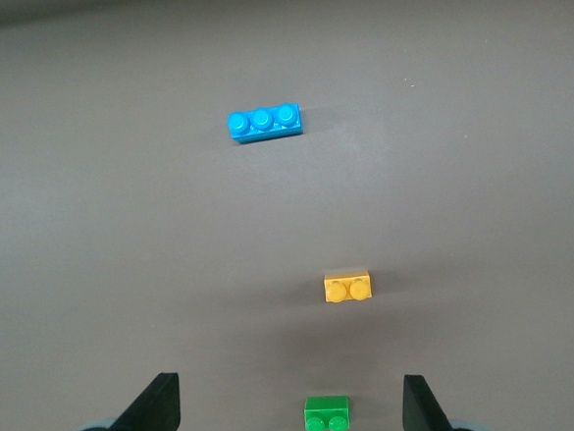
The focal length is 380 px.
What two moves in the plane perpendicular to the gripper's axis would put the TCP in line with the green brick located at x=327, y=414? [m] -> Right: 0.024 metres, down: 0.216 metres
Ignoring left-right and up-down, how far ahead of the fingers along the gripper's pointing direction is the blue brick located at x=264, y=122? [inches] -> ~13.6 inches
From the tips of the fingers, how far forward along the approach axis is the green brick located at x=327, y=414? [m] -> ~0.353 metres
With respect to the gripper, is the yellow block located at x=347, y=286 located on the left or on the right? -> Right
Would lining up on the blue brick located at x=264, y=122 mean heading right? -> No
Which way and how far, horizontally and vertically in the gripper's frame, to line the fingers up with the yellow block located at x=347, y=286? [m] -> Right: 0.051 metres, down: 0.031 metres
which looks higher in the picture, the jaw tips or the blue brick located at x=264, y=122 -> The blue brick located at x=264, y=122
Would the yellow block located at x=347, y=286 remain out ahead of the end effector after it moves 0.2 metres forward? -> Yes
